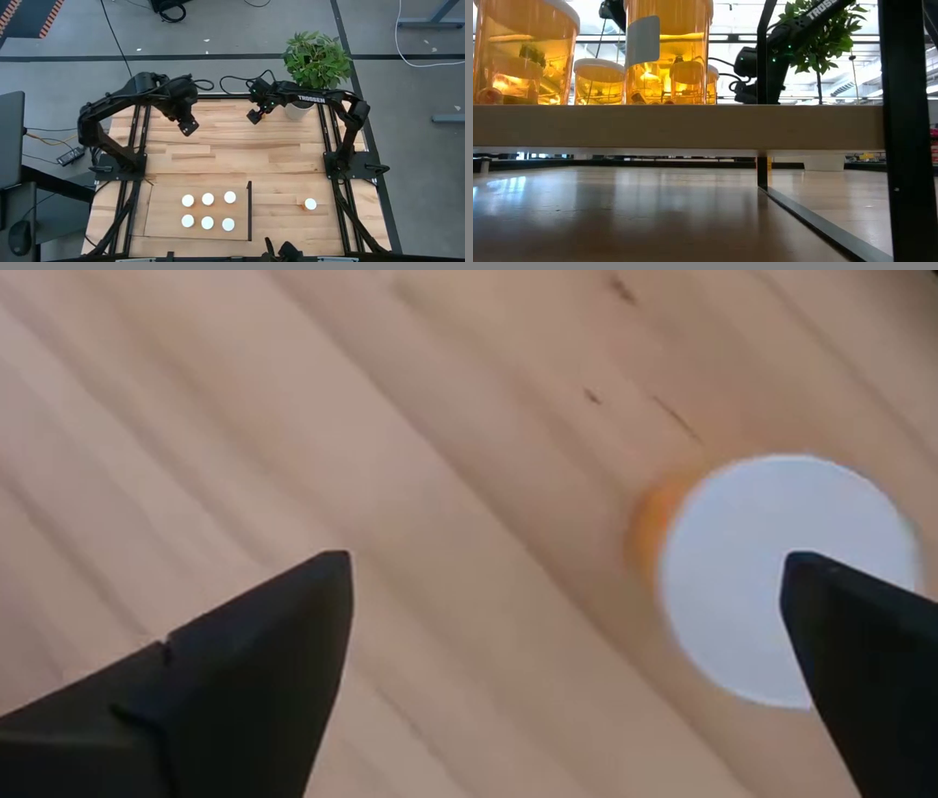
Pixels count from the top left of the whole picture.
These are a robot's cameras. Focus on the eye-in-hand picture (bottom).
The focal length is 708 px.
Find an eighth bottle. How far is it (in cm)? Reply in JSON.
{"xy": [754, 577], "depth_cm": 12.4}
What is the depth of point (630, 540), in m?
0.190
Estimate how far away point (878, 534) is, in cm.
12.2
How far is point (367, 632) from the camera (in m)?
0.192
